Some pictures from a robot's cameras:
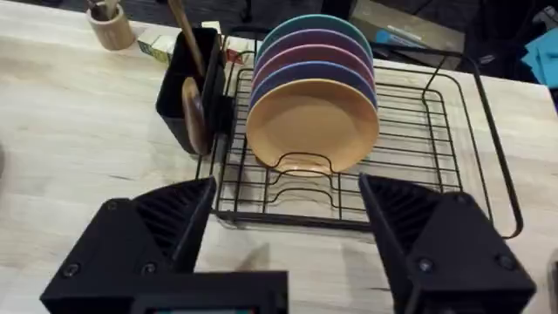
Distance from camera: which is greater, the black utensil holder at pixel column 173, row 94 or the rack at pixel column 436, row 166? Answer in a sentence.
Of the two, the black utensil holder at pixel column 173, row 94 and the rack at pixel column 436, row 166, the farther is the rack.
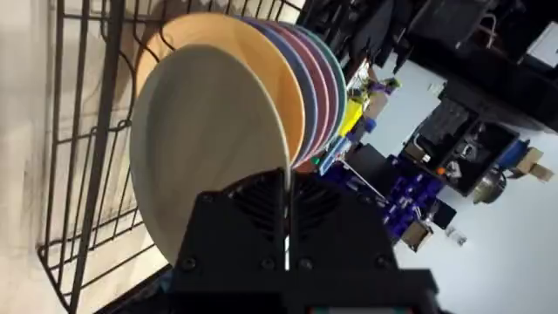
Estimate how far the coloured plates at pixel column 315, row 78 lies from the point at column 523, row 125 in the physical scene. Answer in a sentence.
As the crow flies, the point at column 523, row 125 to the coloured plates at pixel column 315, row 78 is 148.6 inches.
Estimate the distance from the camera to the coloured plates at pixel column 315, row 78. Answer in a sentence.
The z-distance from the camera to the coloured plates at pixel column 315, row 78 is 12.0 inches.
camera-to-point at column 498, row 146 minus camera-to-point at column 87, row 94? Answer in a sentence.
From the viewpoint, the point at column 498, row 146 is farther than the point at column 87, row 94 by approximately 120.4 inches.
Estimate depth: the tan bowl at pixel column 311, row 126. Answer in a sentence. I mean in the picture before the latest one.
The scene depth at the tan bowl at pixel column 311, row 126 is 17.3 inches.
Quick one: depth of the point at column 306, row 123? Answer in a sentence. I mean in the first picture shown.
The distance between the lens and the point at column 306, row 123 is 17.1 inches.
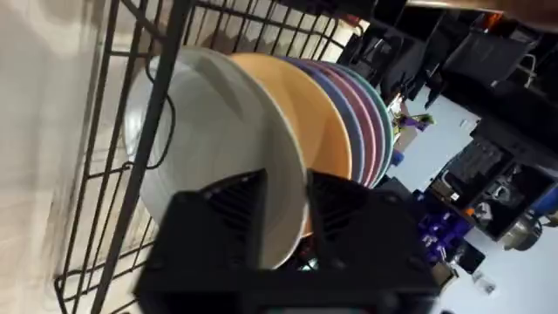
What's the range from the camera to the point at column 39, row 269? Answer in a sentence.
The range from the camera to the point at column 39, row 269 is 12.4 inches.
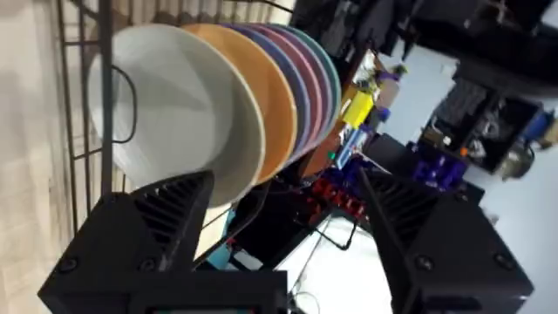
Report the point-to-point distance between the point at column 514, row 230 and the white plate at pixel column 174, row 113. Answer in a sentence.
A string stretched from the point at column 514, row 230 to the white plate at pixel column 174, row 113 would measure 171.1 inches.
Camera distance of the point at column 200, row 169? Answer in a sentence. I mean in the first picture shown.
From where the picture was taken, the point at column 200, row 169 is about 19.1 inches away.
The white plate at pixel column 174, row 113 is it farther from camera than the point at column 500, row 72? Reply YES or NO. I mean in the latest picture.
NO
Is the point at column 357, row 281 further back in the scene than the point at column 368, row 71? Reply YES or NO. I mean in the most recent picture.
YES
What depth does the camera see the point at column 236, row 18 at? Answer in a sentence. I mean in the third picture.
The distance between the camera and the point at column 236, row 18 comes out to 11.6 inches.
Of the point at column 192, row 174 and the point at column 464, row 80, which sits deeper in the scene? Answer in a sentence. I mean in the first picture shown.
From the camera's viewpoint, the farther of the point at column 192, row 174 and the point at column 464, row 80 is the point at column 464, row 80.
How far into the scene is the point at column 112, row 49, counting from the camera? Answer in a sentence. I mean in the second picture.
The distance between the camera and the point at column 112, row 49 comes out to 6.7 inches.
